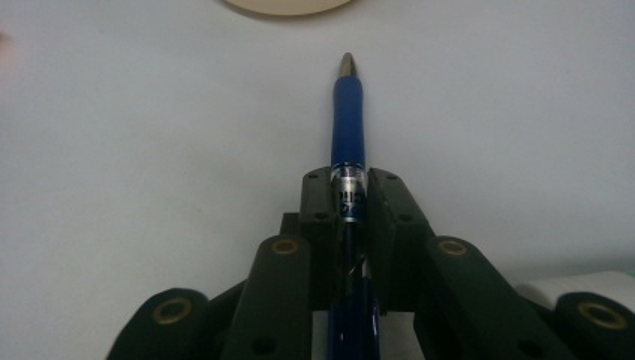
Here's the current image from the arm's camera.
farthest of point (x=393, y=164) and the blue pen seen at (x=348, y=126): point (x=393, y=164)
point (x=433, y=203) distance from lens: 4 in
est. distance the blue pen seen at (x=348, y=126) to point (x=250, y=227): 2 in
